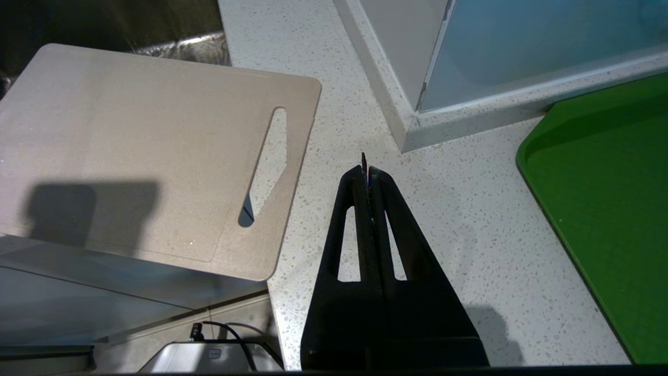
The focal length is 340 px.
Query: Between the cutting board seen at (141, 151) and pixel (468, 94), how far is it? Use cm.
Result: approximately 38.5 centimeters
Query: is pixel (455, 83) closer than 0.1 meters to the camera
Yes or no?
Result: no
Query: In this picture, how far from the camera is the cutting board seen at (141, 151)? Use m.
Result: approximately 0.405 meters
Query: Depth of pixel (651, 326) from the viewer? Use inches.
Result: approximately 12.0 inches
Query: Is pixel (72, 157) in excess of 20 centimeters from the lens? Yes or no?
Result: yes
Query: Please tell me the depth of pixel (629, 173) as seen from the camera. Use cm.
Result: approximately 38.2 centimeters
